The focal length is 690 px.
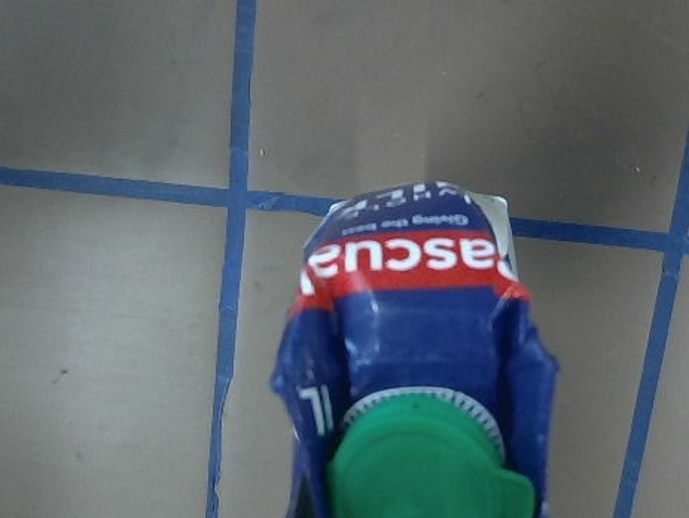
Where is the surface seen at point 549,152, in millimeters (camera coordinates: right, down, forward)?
(108, -56, 362)

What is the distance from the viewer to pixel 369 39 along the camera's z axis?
356mm

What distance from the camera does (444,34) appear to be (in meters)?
0.353

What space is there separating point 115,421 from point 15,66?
8.04 inches

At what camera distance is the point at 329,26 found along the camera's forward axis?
35.6 cm

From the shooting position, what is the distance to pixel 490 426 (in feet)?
0.404

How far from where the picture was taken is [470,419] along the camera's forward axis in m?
0.121

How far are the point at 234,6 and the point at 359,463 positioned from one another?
11.63 inches

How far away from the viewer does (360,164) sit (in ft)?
1.210

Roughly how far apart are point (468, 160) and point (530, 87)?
1.91 inches

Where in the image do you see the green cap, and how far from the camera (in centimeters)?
(421, 493), 11.7 centimeters

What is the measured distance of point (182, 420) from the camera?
40.3cm

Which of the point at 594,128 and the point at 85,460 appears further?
the point at 85,460

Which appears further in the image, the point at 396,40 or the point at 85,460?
the point at 85,460

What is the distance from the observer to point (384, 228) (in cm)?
14.2

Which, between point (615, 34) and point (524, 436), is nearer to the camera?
point (524, 436)

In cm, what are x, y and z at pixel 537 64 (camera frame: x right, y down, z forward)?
(9.9, -10.0, 35.4)

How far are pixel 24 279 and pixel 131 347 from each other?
0.070m
